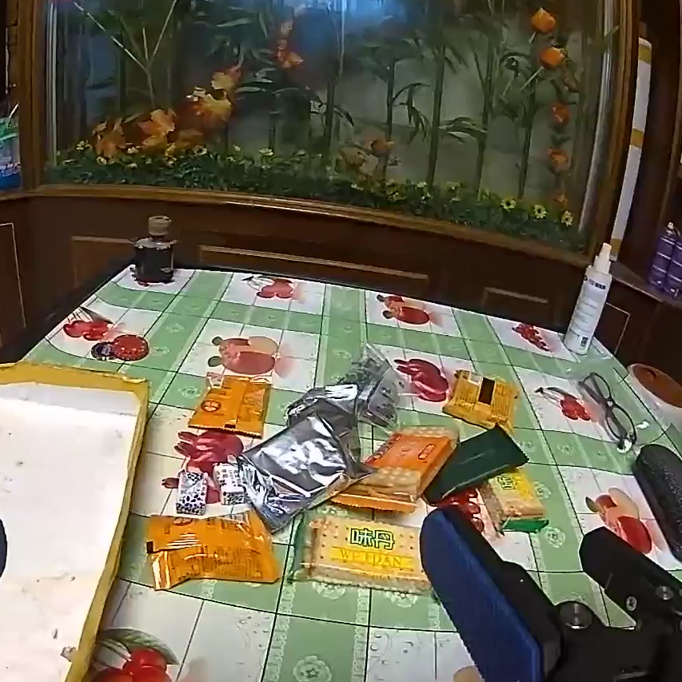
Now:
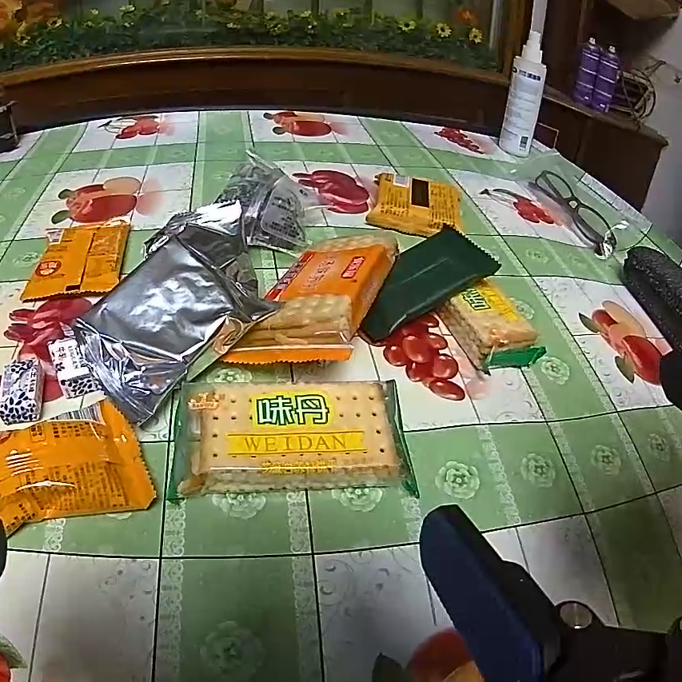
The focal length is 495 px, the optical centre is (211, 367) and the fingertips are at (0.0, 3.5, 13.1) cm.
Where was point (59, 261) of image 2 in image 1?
[220, 402]
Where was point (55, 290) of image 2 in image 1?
[216, 424]
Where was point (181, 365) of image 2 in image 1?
[307, 498]
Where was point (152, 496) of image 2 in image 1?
[277, 575]
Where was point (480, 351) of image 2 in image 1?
[500, 518]
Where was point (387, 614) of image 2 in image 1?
[407, 668]
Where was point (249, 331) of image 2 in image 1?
[352, 484]
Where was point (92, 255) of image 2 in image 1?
[244, 404]
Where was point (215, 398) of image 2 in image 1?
[325, 523]
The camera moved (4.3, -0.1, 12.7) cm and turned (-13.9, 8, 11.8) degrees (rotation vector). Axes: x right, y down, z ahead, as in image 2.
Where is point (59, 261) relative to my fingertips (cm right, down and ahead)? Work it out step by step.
In image 1: (220, 402)
Lens distortion: too large to triangulate
Depth by eye ≈ 31.4 cm
Right of the camera ≈ -10.1 cm
Down from the camera ≈ -7.1 cm
From the fingertips = (right, down, depth) - fingertips = (-10.1, -7.1, 31.4) - (0.0, 3.5, 13.1) = (-10.1, -10.6, 18.3) cm
Between the fingers? no
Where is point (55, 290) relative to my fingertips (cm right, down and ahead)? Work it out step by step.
In image 1: (216, 424)
Lens distortion: too large to triangulate
Depth by eye ≈ 29.7 cm
Right of the camera ≈ -9.8 cm
Down from the camera ≈ -4.8 cm
From the fingertips = (right, down, depth) - fingertips = (-9.8, -4.8, 29.7) - (0.0, 3.5, 13.1) = (-9.8, -8.3, 16.6) cm
Between the fingers? no
